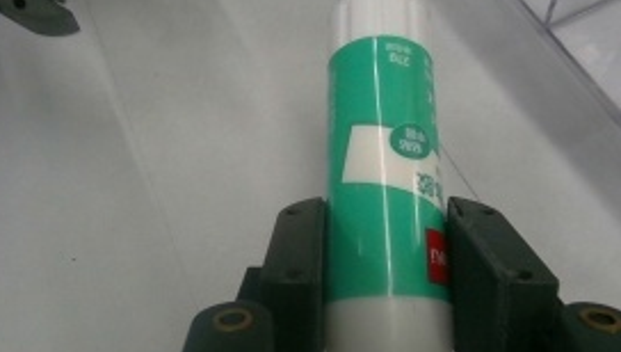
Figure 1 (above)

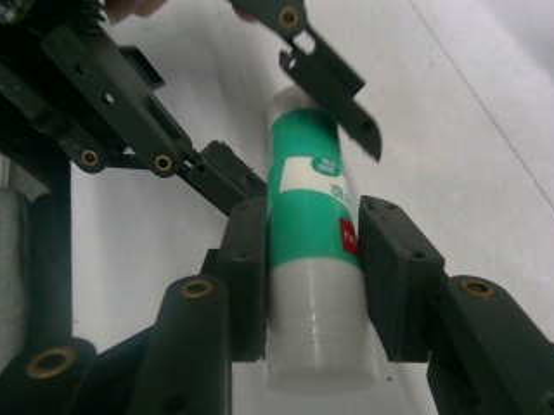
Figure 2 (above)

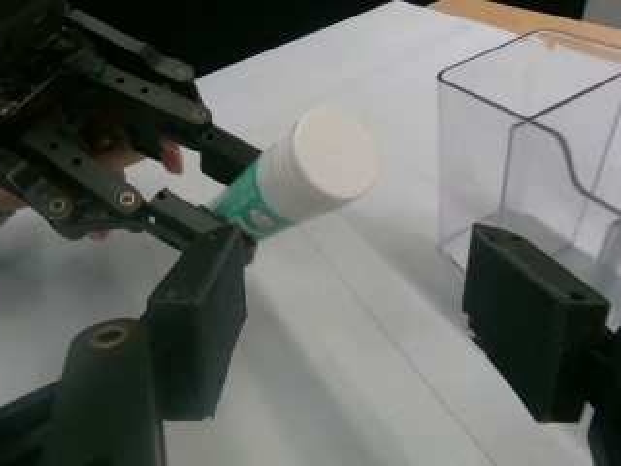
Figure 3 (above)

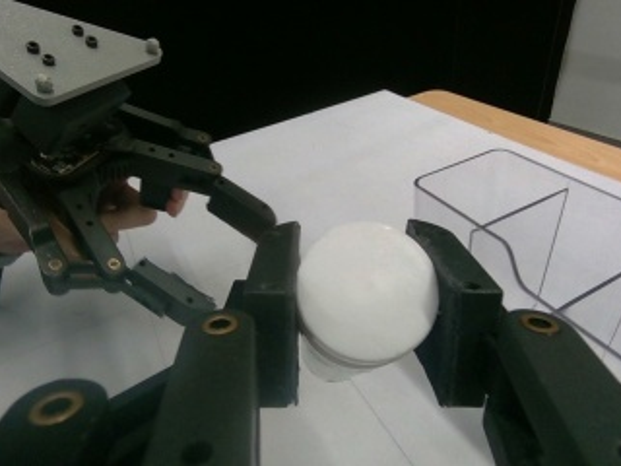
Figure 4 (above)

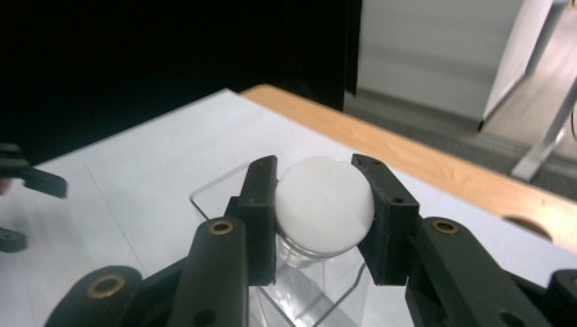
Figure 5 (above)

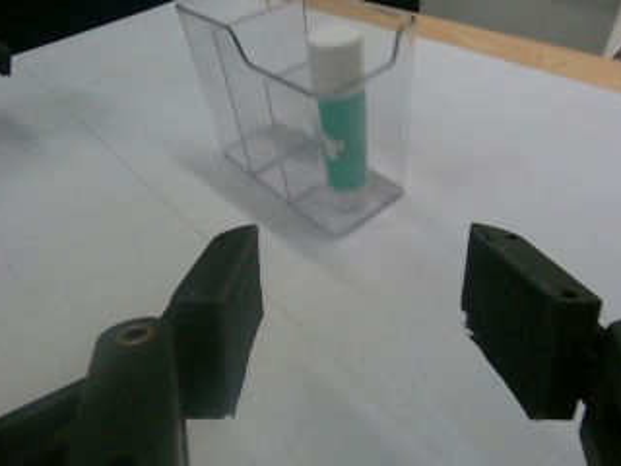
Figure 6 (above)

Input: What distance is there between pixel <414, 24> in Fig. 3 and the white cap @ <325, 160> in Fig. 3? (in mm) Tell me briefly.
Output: Roughly 433 millimetres.
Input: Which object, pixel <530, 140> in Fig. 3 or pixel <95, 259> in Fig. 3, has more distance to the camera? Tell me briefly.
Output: Pixel <95, 259> in Fig. 3 is the more distant one.
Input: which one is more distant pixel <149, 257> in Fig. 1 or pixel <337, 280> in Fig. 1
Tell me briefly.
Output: The farther one is pixel <149, 257> in Fig. 1.
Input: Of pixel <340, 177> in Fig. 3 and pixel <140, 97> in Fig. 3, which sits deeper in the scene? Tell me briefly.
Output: Pixel <140, 97> in Fig. 3 is further away.
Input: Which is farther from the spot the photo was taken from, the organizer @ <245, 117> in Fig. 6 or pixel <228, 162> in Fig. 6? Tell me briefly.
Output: Pixel <228, 162> in Fig. 6 is further.
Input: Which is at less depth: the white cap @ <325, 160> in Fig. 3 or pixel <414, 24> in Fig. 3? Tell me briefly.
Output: The white cap @ <325, 160> in Fig. 3 is nearer.
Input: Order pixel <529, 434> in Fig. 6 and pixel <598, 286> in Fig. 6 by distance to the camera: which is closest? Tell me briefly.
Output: I'd say pixel <529, 434> in Fig. 6.
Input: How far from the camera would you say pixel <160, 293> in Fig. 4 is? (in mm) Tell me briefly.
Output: Roughly 184 millimetres.
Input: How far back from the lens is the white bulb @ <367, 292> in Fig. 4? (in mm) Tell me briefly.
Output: 82 millimetres, roughly.
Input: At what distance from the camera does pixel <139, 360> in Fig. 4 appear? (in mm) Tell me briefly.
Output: 267 millimetres or so.
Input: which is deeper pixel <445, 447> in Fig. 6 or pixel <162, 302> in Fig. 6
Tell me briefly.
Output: Probably pixel <162, 302> in Fig. 6.
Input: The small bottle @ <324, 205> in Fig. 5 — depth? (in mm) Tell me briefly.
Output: Maybe 84 millimetres.
